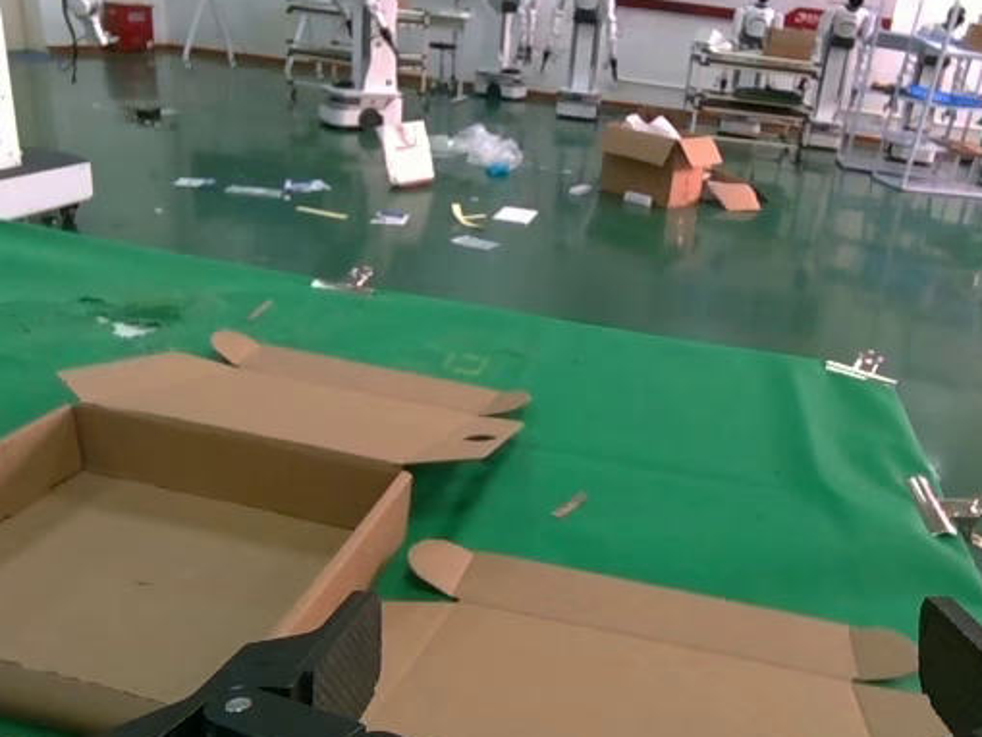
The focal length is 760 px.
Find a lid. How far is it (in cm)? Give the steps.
Position in the image: (180, 386)
Endpoints: (83, 368), (496, 449)
Size in the image = sqrt((496 - 83)^2 + (449 - 368)^2) = 421 px
True size ≈ 32.1 cm
Depth = focal length * true size / size in the image = 760 * 32.1 / 421 = 57.9 cm
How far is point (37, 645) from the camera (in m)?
0.39
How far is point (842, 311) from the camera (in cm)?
333.9
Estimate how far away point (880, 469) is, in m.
0.65
